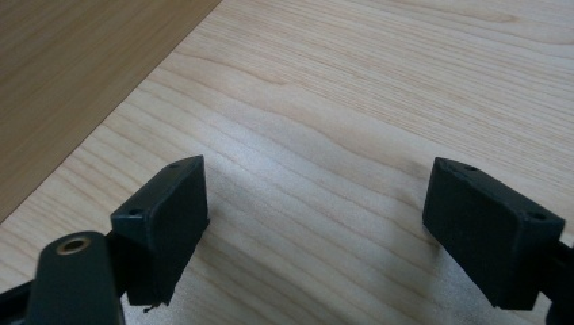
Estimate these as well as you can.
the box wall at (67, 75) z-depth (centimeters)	10.5
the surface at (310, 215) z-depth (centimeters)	10.6
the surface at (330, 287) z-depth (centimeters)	9.5
